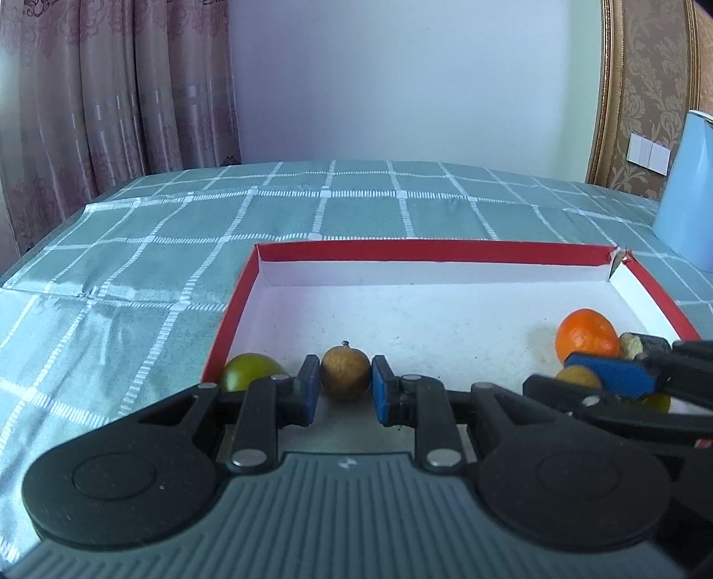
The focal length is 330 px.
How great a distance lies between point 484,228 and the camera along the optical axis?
33.0cm

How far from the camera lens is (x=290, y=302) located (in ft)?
0.736

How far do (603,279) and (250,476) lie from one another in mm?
321

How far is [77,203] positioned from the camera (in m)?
0.602

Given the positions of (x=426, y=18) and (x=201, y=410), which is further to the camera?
(x=426, y=18)

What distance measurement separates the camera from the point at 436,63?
0.820 m

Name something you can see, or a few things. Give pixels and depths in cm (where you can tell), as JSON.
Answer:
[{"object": "light blue jug", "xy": [686, 192]}, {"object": "brown round fruit", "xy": [346, 372], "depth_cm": 14.3}, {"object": "green fruit", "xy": [250, 372]}, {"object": "teal checked tablecloth", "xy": [178, 250], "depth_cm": 28.9}, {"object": "orange", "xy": [586, 336], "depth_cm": 15.6}]

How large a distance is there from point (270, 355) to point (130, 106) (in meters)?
0.867

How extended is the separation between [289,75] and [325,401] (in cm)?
111.7

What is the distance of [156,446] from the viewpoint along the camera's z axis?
57 mm

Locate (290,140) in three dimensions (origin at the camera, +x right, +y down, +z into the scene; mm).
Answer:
(-204, -503, 1095)

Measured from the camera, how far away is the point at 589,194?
474mm

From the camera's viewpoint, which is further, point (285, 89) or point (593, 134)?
point (285, 89)

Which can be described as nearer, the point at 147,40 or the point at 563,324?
the point at 563,324

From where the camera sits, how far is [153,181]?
0.498m

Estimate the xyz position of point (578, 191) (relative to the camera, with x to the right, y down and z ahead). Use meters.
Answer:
(0.422, -0.167, 0.485)

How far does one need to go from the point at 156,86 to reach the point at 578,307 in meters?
1.006

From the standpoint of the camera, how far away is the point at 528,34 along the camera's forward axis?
666mm
